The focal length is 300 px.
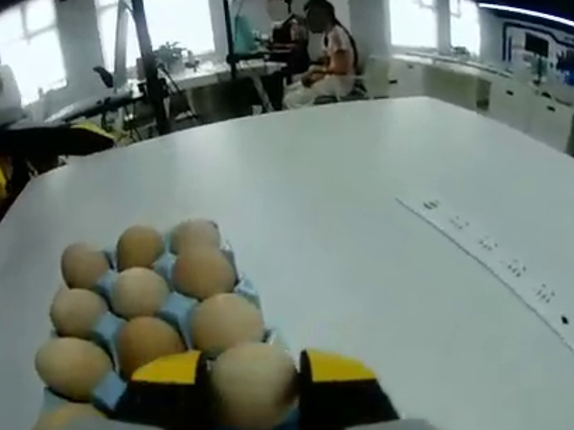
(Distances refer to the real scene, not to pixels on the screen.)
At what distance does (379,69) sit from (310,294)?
3.586 m

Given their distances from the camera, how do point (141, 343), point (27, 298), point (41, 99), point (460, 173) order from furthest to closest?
point (41, 99), point (460, 173), point (27, 298), point (141, 343)

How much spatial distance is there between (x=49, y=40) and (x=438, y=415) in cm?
478.9

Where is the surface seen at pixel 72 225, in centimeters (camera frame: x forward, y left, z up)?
(30.6, 27.3, -1.4)

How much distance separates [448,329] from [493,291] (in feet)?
0.211

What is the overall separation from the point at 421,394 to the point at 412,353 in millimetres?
30

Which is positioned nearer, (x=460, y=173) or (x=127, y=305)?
(x=127, y=305)

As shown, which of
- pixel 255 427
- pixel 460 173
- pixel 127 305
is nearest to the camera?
pixel 255 427

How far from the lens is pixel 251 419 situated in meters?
0.084

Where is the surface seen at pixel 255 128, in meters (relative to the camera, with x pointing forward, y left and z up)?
(0.569, 0.061, 0.173)

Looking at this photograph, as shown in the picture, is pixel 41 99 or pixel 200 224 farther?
pixel 41 99

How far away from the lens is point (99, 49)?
2964mm

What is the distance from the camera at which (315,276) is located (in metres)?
0.231

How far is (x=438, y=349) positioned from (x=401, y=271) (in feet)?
0.252

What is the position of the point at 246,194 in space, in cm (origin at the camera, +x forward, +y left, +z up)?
(34.7, 4.7, 2.4)

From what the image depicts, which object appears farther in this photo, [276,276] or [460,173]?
[460,173]

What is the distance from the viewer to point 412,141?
1.578ft

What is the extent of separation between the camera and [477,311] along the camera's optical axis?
18.5 cm

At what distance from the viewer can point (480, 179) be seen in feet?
1.183

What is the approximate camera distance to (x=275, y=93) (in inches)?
81.99

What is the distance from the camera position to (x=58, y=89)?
2914mm

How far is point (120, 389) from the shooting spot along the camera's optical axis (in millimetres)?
110

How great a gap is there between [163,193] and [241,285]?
0.779 feet
